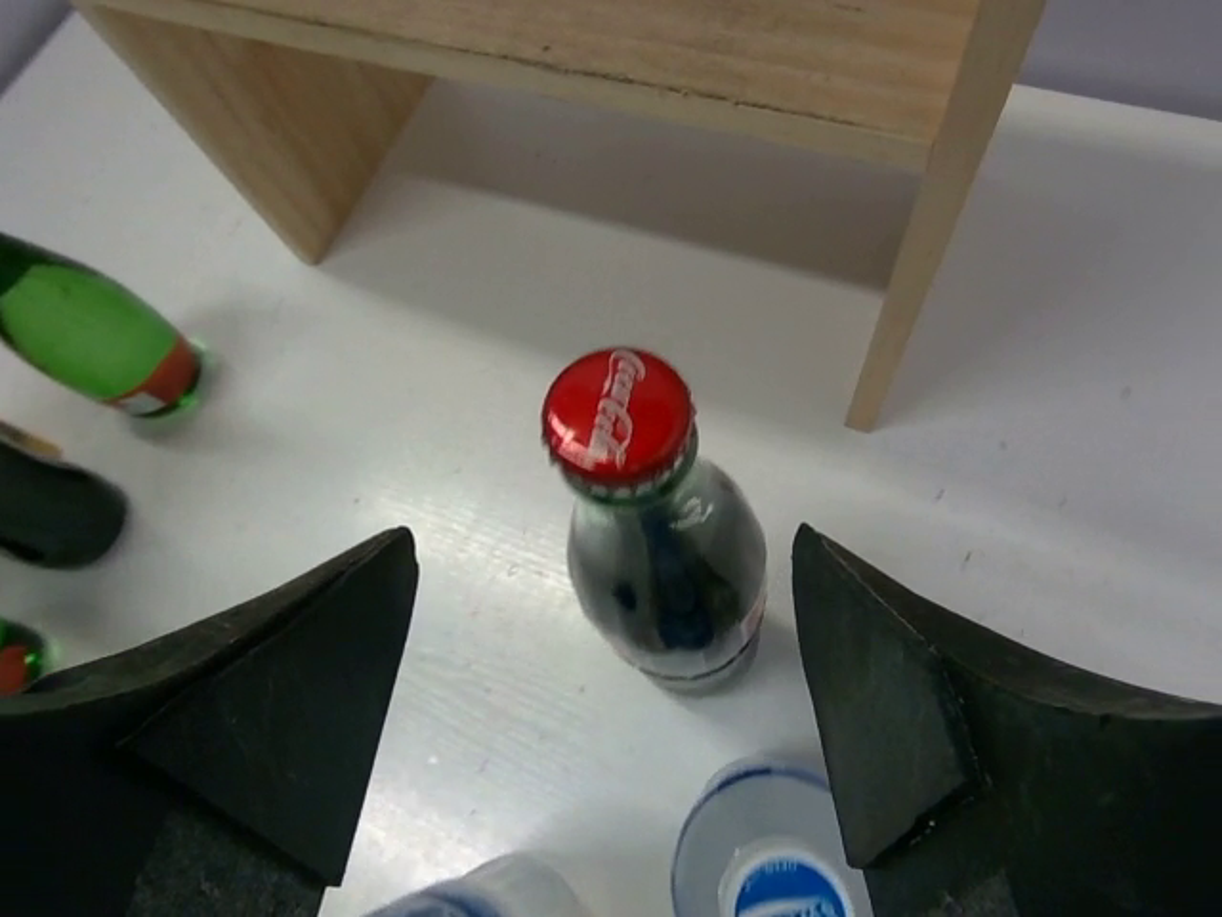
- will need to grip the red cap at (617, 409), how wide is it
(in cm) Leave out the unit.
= 2.7
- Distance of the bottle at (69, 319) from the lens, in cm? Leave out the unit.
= 40.9
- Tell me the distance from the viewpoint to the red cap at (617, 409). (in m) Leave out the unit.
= 0.132
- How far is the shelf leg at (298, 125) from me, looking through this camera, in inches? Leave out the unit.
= 18.4
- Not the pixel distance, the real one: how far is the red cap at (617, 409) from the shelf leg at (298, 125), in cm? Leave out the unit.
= 44.0
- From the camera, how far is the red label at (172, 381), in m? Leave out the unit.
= 0.476
